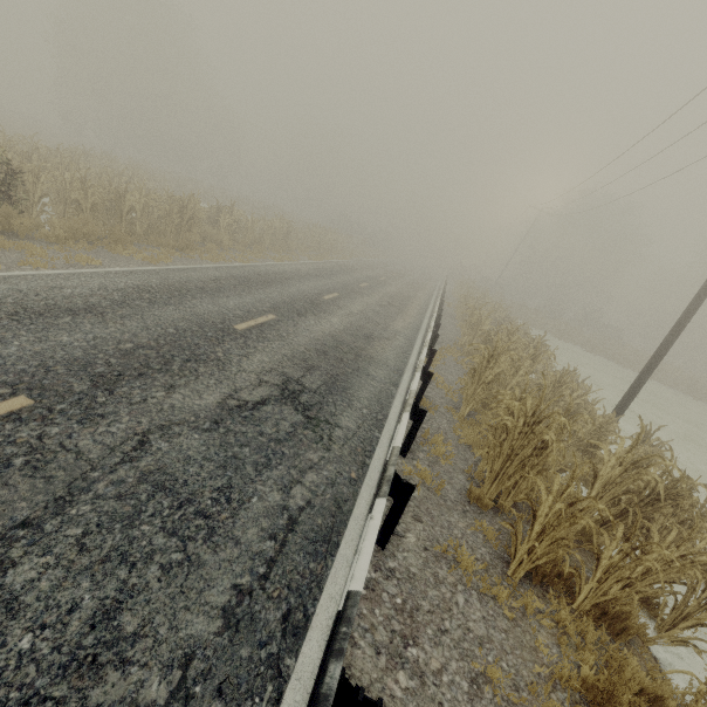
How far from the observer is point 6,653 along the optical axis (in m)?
2.12

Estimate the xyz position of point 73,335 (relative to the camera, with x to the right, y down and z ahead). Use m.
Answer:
(-4.02, -0.26, 5.28)

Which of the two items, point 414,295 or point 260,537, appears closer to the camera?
point 260,537

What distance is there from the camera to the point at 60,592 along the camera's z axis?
2.48m

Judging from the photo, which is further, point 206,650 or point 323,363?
point 323,363

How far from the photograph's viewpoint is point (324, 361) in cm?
792

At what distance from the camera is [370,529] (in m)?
3.02

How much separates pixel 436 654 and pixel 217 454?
2.83m

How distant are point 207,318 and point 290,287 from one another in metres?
5.65

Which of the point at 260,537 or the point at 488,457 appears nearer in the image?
the point at 260,537

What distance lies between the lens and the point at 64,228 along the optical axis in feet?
32.1

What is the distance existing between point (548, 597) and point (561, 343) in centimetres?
3437

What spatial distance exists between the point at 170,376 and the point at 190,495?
7.21 ft

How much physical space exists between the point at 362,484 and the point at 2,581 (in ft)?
11.1

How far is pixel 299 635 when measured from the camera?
2879 millimetres

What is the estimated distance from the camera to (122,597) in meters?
2.60

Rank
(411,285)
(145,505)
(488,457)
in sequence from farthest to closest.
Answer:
1. (411,285)
2. (488,457)
3. (145,505)

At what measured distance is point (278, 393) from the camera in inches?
233

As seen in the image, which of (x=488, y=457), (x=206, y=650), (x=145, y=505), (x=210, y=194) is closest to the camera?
(x=206, y=650)

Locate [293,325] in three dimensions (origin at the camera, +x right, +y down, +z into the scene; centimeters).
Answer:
(-150, -68, 919)

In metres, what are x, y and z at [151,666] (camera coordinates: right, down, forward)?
(-1.26, 1.95, 2.34)

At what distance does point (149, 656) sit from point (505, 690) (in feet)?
9.49
